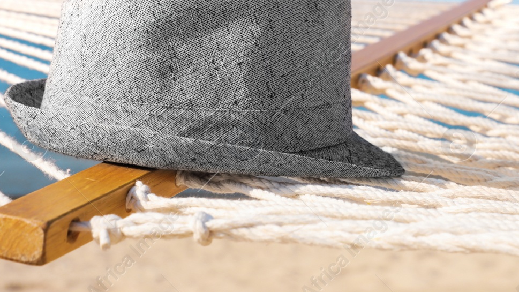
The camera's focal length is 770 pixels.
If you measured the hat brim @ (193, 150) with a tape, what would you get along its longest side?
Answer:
28.3 centimeters.
